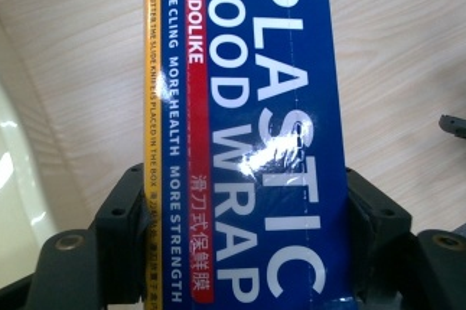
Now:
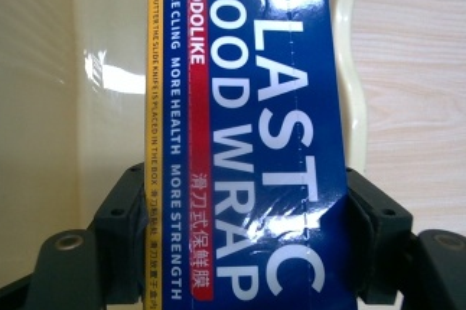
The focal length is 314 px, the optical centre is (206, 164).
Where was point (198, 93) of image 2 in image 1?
moved
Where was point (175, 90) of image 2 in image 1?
moved
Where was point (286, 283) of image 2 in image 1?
moved
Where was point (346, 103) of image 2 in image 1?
[26, 207]
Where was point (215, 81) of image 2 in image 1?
moved
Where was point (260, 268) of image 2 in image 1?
moved
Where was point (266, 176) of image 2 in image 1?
moved
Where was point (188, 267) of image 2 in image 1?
moved
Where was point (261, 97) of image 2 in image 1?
moved
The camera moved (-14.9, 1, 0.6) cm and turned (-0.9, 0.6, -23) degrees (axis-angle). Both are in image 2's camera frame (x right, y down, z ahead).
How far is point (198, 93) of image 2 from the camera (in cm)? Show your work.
Match in image 1: it moved, so can't triangulate
Depth by eye ≈ 8.8 cm
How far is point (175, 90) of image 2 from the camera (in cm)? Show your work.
Match in image 1: it moved, so can't triangulate
Depth by eye ≈ 8.8 cm
